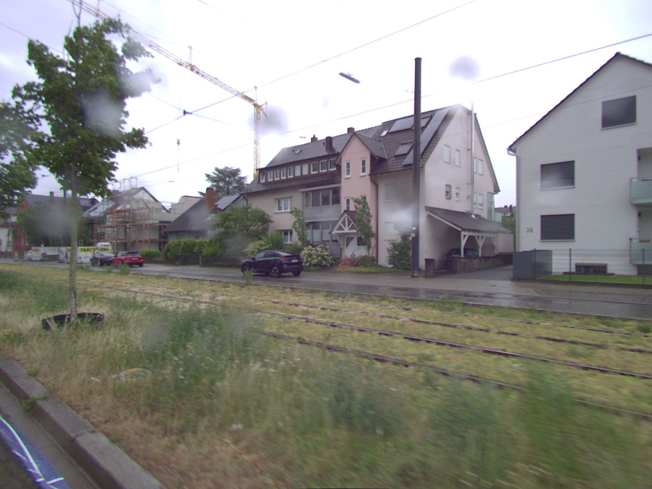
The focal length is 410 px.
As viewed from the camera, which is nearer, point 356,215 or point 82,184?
point 82,184

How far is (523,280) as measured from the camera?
18.0 meters

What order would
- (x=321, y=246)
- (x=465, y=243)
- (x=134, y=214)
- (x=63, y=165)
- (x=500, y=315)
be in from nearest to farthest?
(x=63, y=165), (x=500, y=315), (x=465, y=243), (x=321, y=246), (x=134, y=214)

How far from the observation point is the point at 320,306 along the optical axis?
11449 millimetres

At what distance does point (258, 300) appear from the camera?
12965mm

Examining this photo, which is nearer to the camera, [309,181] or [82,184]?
[82,184]

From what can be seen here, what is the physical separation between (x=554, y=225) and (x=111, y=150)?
21.8 metres

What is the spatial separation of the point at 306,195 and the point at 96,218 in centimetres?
3987

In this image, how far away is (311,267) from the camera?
27893 mm

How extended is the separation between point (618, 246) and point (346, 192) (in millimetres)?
17461

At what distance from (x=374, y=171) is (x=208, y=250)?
17.1 m

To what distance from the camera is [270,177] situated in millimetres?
39016

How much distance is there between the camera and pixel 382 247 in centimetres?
2914

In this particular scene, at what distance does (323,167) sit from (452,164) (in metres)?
11.5

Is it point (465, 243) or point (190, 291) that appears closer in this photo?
point (190, 291)

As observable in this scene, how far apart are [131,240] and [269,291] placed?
165 feet

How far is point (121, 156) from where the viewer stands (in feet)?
25.2

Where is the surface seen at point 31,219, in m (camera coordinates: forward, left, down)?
(64.27, 44.89, -3.65)

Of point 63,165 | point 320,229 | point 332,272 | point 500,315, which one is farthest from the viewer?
point 320,229

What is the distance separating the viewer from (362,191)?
96.7 feet

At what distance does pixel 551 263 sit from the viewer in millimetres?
21820

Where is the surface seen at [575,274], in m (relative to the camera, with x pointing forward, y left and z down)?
(19.97, -12.60, 1.46)

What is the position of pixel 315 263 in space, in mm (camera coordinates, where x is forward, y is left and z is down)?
(27217, 656, 1239)
